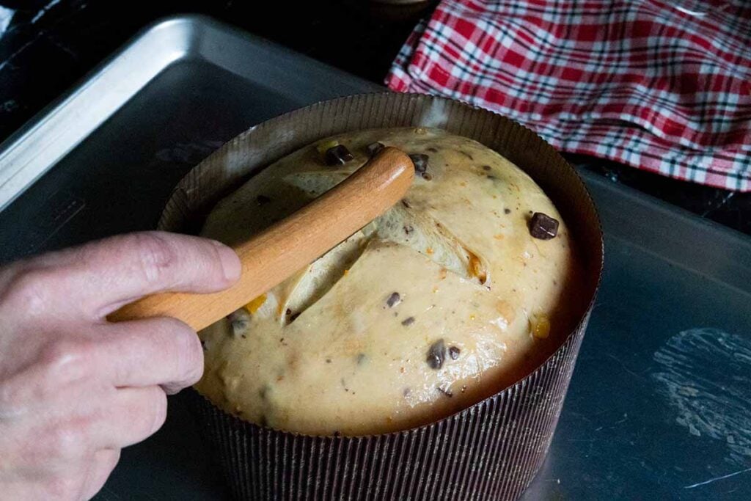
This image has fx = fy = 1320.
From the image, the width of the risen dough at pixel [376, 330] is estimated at 0.160m.
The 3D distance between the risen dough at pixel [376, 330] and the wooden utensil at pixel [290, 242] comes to 0.056m.
